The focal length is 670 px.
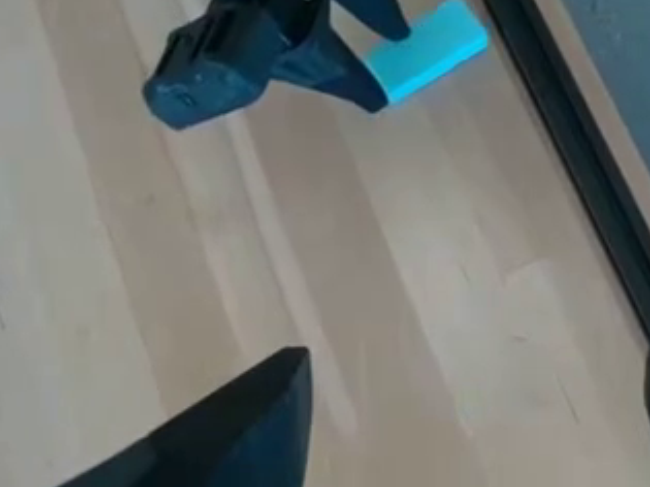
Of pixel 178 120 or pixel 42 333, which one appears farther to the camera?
pixel 42 333

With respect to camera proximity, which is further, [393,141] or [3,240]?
[3,240]

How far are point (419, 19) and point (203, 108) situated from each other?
0.153 meters

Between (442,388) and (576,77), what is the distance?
171 mm

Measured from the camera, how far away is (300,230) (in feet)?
1.195

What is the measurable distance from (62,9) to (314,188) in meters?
0.195

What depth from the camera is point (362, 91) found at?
0.331 m

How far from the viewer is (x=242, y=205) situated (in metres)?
0.375

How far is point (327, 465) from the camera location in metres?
0.336

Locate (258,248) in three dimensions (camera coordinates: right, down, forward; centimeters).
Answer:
(-3.4, 0.3, 36.8)

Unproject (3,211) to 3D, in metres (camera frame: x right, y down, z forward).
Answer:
(-0.181, -0.018, 0.412)

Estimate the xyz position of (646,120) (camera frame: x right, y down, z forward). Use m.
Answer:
(0.507, -0.195, 1.003)

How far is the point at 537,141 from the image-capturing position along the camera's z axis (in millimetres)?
340

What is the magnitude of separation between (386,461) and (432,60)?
20.7 centimetres

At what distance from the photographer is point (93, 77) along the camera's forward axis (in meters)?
0.414

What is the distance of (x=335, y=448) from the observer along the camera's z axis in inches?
13.26

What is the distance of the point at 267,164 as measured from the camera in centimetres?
37.6

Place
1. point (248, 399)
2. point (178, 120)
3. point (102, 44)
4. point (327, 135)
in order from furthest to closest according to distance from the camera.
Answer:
point (102, 44) → point (327, 135) → point (178, 120) → point (248, 399)

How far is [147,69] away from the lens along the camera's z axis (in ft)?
1.333

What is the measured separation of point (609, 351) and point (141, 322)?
0.245m

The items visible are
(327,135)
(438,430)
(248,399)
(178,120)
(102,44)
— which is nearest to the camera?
(248,399)

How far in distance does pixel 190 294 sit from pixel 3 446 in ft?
0.431
